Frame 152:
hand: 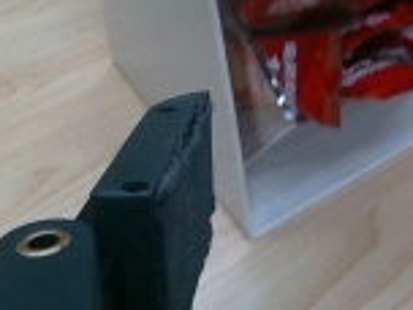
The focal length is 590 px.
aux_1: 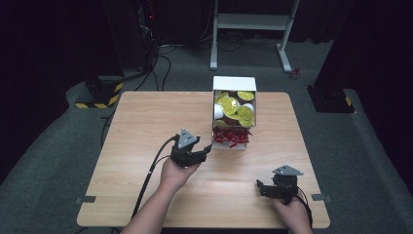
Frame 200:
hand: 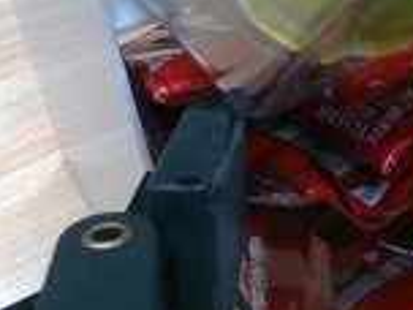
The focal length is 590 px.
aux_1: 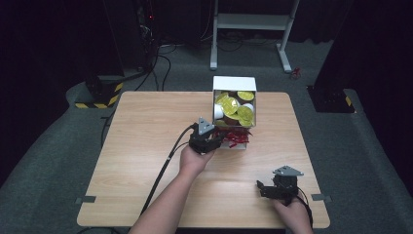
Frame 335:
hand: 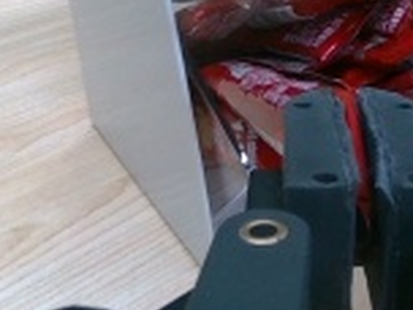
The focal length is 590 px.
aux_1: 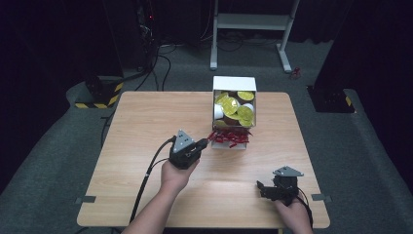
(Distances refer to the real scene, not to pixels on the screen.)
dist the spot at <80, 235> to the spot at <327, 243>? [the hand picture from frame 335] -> About 0.204 m
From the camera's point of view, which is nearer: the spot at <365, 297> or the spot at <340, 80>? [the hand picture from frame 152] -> The spot at <340, 80>
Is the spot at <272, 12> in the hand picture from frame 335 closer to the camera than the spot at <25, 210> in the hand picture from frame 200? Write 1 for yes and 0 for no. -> 1
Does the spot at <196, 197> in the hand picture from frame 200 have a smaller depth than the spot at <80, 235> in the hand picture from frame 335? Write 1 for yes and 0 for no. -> 1
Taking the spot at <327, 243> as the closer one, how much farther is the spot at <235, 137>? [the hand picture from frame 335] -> About 0.112 m
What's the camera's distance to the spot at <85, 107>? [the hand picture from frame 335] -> About 0.332 m
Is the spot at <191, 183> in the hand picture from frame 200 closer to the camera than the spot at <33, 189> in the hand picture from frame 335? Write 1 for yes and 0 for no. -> 1
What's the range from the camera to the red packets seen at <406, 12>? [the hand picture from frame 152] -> About 0.167 m
